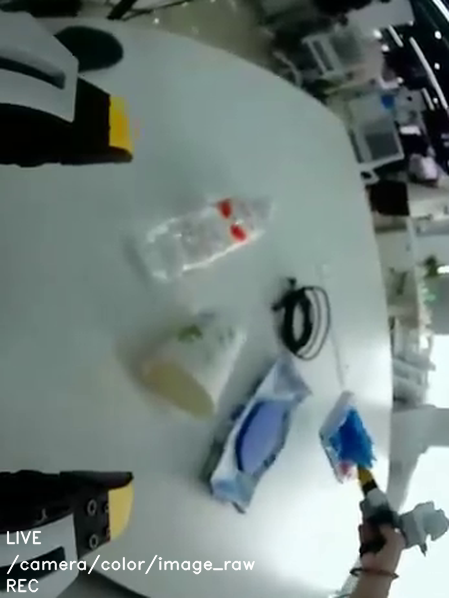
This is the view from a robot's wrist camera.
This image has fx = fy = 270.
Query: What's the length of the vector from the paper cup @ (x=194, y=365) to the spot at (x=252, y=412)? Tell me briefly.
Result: 158 mm
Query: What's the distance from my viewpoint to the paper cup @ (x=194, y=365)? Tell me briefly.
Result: That's 198 mm.
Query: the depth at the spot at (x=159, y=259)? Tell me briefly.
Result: 235 mm, roughly.
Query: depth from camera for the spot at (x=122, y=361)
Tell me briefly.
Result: 214 mm.
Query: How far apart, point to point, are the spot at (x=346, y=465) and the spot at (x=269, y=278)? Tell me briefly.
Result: My estimate is 323 mm.
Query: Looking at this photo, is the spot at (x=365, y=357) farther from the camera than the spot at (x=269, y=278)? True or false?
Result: True
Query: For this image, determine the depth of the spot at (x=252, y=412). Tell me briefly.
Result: It's roughly 316 mm from the lens.
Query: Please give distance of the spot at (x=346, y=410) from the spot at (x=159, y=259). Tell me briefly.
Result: It comes to 337 mm.
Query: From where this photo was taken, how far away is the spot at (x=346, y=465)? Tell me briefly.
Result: Estimated at 351 mm.
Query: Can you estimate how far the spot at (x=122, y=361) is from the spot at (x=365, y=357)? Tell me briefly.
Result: Close to 720 mm.
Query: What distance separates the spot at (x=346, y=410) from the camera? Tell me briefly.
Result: It's roughly 360 mm from the lens.
